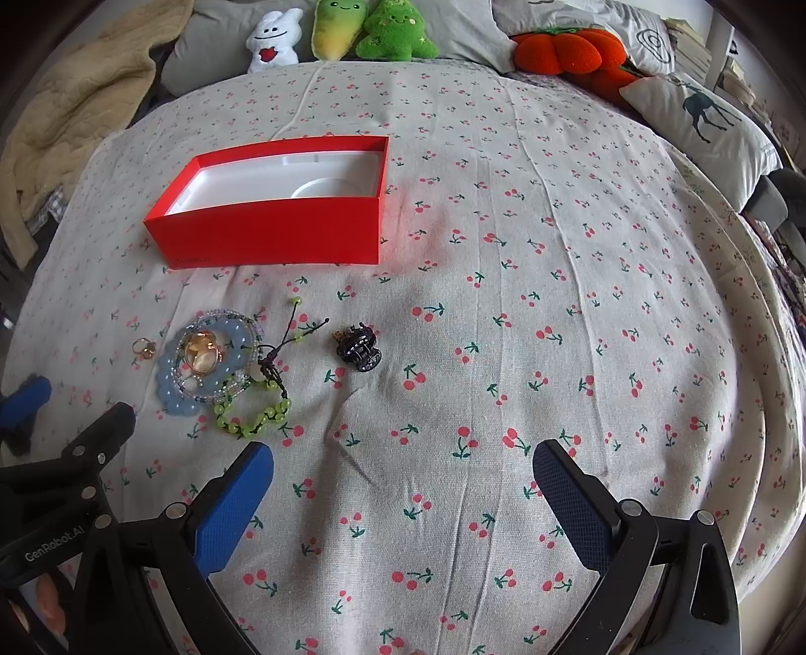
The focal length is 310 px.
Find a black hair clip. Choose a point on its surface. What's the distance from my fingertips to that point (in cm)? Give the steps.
Where the fingertips would meet: pixel (407, 440), depth ≈ 12.9 cm
Black hair clip: pixel (359, 347), depth ≈ 16.8 cm
Ahead = object depth - fingertip depth = 16.8 - 12.9 = 3.9 cm
Right of the fingertips ≈ -2.6 cm
Down from the fingertips ≈ -4.1 cm
Straight-line distance = √(ahead² + right² + down²) = √(3.9² + (-2.6)² + (-4.1)²) = 6.2 cm
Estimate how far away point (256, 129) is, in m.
0.287
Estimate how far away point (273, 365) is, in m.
0.172
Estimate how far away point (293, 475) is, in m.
0.140
